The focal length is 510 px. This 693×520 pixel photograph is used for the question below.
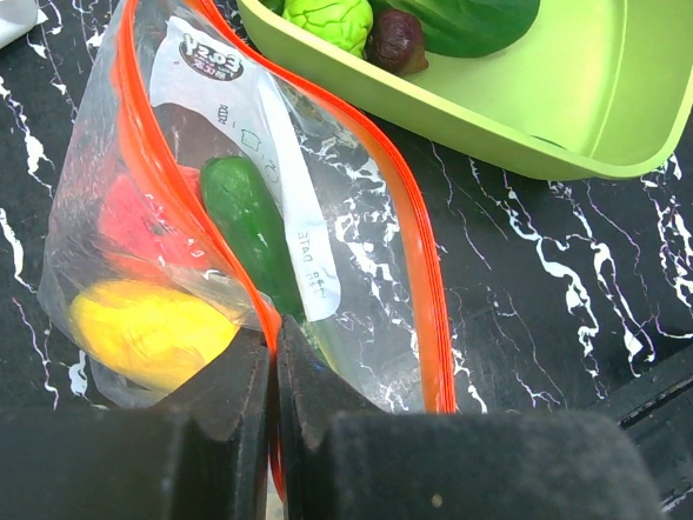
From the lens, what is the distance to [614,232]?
1.516ft

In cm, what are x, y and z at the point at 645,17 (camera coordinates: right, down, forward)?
(25.5, -20.9, 47.2)

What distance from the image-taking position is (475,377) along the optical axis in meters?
0.399

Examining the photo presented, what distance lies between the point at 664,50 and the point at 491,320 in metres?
0.261

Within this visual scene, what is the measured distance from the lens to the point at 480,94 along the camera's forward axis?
0.443 metres

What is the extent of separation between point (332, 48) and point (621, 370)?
33.9 centimetres

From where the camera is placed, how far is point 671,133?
0.386 metres

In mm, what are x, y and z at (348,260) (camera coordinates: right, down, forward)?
(1, 1, 387)

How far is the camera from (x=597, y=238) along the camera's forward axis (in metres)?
0.456

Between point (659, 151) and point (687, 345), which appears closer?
point (659, 151)

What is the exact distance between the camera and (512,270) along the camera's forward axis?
426mm

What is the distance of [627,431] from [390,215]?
0.255 m

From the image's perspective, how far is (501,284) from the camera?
42.1 centimetres

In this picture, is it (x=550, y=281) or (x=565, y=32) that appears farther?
(x=565, y=32)

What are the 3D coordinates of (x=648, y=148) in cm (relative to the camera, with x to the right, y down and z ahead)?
(21.4, -7.9, 39.1)

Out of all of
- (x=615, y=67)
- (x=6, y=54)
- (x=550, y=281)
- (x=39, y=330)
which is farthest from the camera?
(x=615, y=67)

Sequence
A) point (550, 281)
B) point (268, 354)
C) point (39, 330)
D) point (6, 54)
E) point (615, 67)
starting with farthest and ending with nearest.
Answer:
point (615, 67) > point (550, 281) > point (6, 54) > point (39, 330) > point (268, 354)

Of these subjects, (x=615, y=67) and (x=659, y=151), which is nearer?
(x=659, y=151)

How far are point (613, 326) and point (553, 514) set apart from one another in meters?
0.462

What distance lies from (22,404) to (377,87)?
1.025ft

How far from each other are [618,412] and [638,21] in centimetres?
33.4

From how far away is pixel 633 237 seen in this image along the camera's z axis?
1.531ft

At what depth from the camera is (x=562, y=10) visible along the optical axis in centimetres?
48.8
